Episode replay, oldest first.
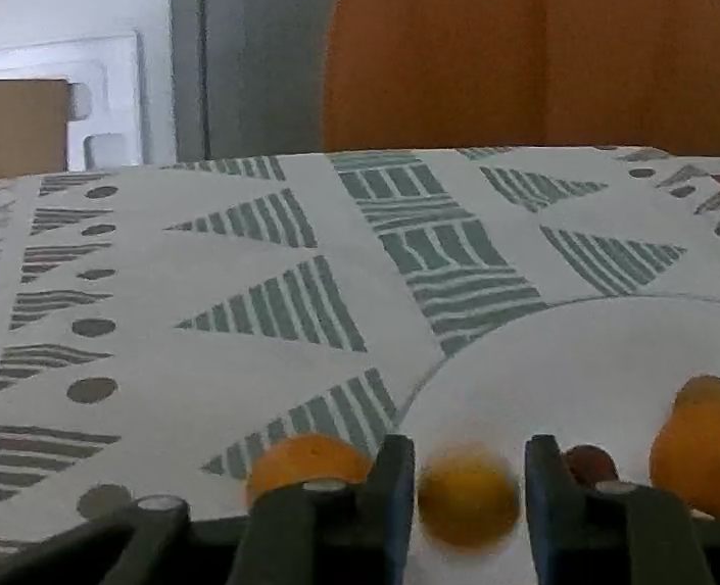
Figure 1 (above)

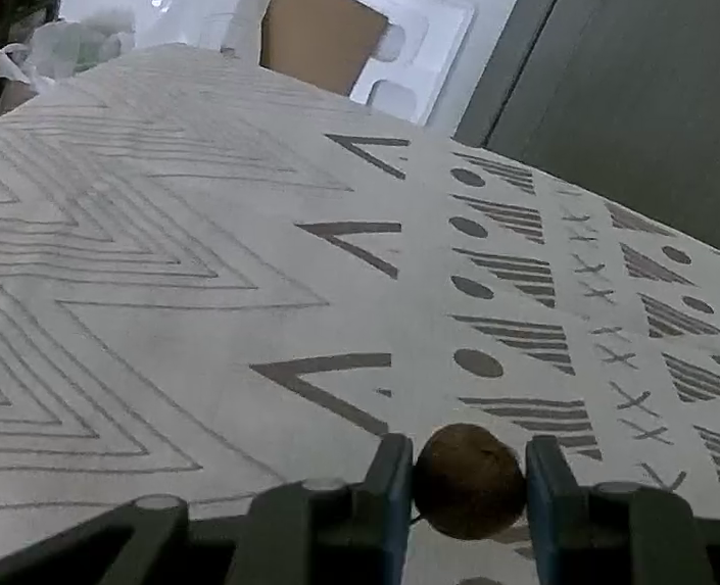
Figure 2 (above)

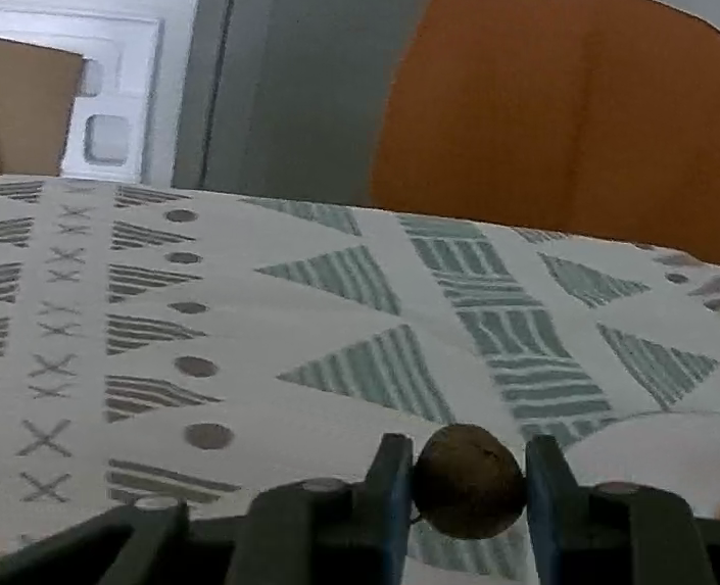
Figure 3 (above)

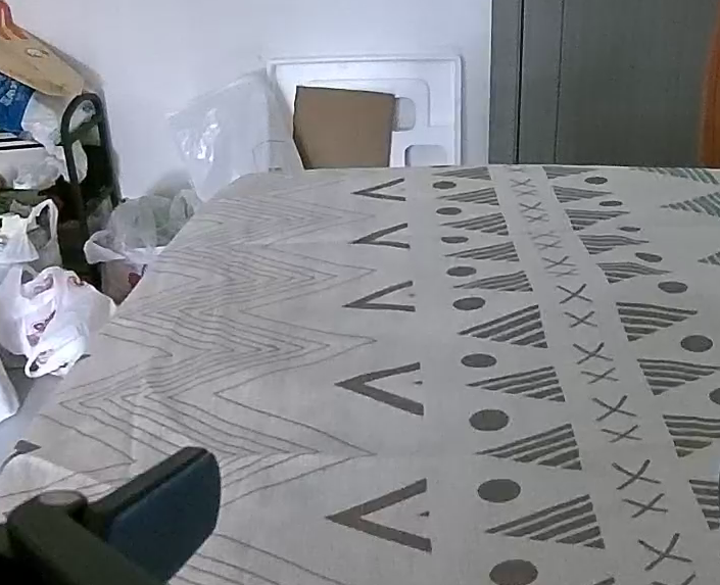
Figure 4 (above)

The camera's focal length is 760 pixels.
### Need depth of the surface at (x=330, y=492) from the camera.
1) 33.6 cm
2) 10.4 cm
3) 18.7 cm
1) 33.6 cm

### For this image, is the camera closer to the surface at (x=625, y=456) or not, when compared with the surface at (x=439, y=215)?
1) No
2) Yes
2) Yes

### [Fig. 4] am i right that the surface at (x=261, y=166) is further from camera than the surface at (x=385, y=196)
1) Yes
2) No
1) Yes

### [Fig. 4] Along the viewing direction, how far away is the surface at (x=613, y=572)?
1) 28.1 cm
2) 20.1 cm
1) 28.1 cm

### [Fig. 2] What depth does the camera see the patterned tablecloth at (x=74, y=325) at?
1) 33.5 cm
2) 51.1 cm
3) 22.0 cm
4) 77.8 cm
3) 22.0 cm

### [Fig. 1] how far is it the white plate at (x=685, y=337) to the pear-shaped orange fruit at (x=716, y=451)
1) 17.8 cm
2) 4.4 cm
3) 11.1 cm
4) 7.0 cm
4) 7.0 cm

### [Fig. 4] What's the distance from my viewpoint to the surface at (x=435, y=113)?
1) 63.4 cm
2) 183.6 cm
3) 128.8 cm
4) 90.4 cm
2) 183.6 cm

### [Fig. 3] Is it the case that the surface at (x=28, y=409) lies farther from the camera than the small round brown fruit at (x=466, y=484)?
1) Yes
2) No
1) Yes

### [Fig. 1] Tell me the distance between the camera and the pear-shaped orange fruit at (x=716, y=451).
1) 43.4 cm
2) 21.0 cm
2) 21.0 cm

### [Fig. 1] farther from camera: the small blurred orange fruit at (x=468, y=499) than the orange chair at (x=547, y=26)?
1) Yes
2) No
2) No

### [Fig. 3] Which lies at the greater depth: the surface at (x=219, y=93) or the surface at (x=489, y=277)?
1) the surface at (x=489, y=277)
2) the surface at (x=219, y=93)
2) the surface at (x=219, y=93)

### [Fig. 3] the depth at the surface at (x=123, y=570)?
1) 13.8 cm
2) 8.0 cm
2) 8.0 cm

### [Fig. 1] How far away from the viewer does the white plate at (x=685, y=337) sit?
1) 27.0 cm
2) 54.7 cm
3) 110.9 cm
1) 27.0 cm

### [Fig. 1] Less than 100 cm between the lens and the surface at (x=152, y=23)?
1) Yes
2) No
2) No

